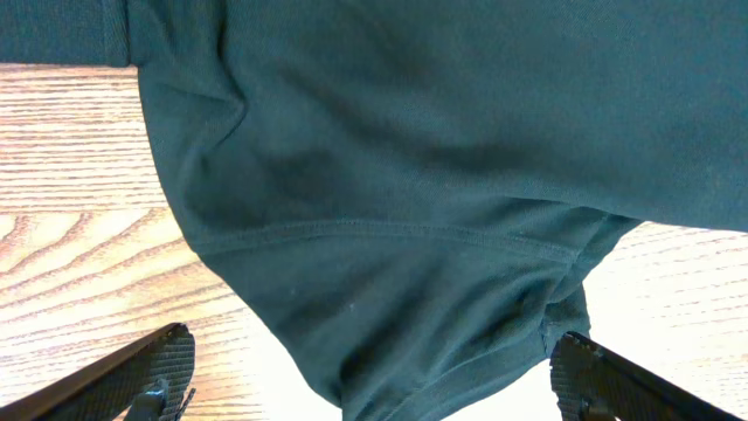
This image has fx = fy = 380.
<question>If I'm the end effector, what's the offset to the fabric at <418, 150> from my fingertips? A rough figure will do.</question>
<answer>right by 2 cm; up by 2 cm; forward by 9 cm</answer>
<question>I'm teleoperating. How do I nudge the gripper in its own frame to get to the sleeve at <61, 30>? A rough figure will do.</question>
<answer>left by 11 cm; up by 7 cm; forward by 7 cm</answer>
